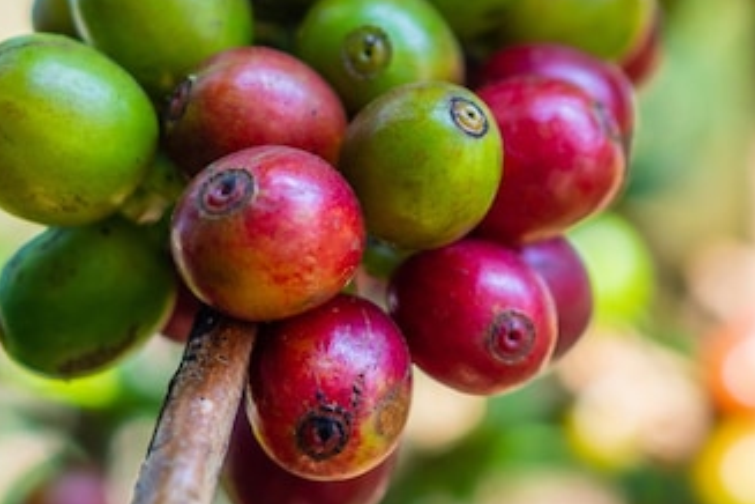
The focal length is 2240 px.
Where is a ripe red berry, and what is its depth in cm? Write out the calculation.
Location: (266, 232)
Edges: (172, 248), (363, 220)
Size in pixels = √((363 − 172)² + (248 − 220)²) = 193 px
Physical size ≈ 1.4 cm
Distance = focal length × physical size / size in pixels = 2240 × 1.4 / 193 = 16.2 cm
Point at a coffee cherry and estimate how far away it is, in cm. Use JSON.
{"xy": [51, 130], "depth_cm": 16.6}
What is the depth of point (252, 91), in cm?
16.9
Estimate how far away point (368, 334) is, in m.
0.166
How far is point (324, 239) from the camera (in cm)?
16.1
